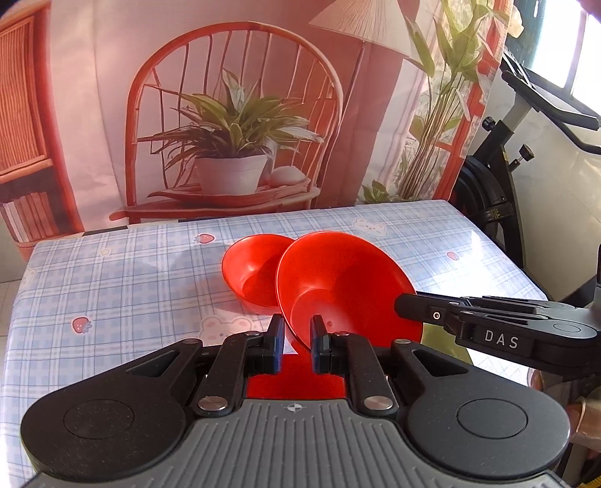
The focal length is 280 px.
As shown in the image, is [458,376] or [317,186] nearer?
[458,376]

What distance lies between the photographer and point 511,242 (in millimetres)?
688

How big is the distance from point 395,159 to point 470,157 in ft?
1.29

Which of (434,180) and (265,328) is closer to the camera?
(265,328)

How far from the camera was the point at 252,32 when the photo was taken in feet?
1.04

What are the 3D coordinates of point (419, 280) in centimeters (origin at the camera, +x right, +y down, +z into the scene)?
(18.8, 4.1, 39.8)

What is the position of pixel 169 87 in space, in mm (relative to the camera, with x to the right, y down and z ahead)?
(-186, -246, 333)

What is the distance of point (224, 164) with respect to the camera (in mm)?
465

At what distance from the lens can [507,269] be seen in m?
0.47

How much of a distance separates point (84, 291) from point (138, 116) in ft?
0.87

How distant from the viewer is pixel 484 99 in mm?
561

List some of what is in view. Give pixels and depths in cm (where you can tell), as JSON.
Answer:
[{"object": "smaller red bowl", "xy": [251, 273], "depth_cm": 34.5}, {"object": "exercise bike", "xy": [506, 169], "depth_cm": 65.6}, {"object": "printed backdrop", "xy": [233, 112], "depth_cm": 40.7}, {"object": "blue plaid cloth", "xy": [124, 285], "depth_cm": 30.6}, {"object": "large red bowl", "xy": [338, 285]}]

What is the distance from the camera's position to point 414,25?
0.37 m

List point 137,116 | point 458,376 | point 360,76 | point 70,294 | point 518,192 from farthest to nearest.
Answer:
point 518,192 → point 360,76 → point 137,116 → point 70,294 → point 458,376

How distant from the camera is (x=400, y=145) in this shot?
0.59 metres

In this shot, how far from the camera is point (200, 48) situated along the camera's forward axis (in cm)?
30.9

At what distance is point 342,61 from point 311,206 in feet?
1.07

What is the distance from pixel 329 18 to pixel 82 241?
20.65 inches
